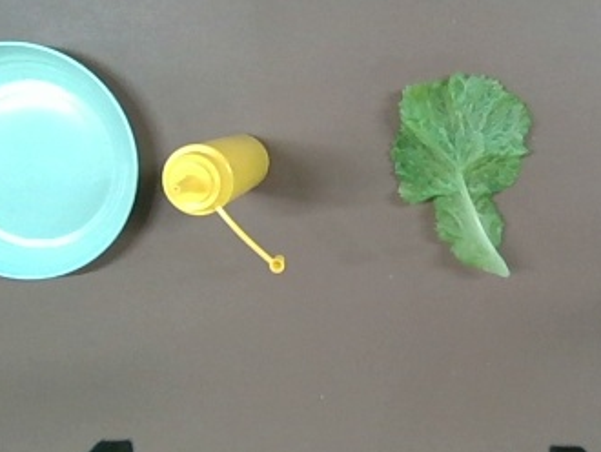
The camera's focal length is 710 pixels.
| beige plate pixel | not in this picture |
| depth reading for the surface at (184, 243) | 63.9 cm |
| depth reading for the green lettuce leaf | 57.0 cm |
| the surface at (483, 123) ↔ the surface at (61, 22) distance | 36.4 cm |
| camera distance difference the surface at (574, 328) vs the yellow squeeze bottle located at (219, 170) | 13.5 cm |
